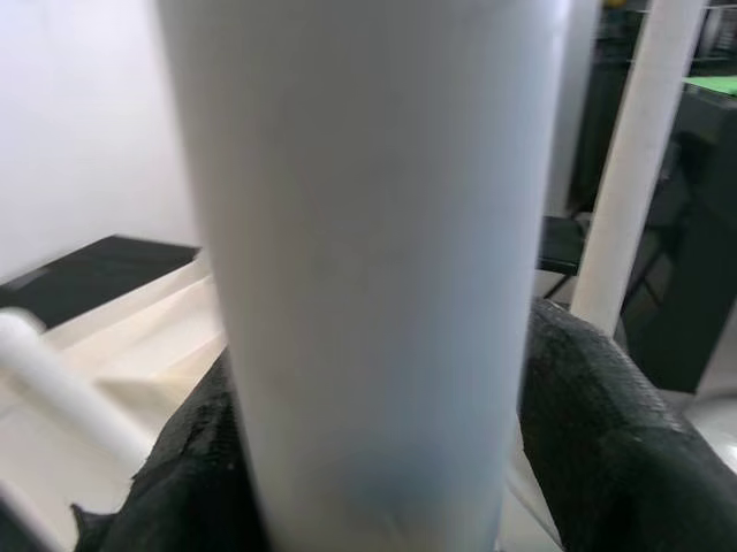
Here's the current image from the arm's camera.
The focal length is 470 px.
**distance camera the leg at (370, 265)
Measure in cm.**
6.5 cm

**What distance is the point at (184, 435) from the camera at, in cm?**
6.4 cm

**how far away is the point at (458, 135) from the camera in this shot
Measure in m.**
0.061 m

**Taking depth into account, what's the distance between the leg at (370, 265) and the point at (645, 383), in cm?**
4.3 cm

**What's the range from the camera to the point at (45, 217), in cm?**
80.7 cm

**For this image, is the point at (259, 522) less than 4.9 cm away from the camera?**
no

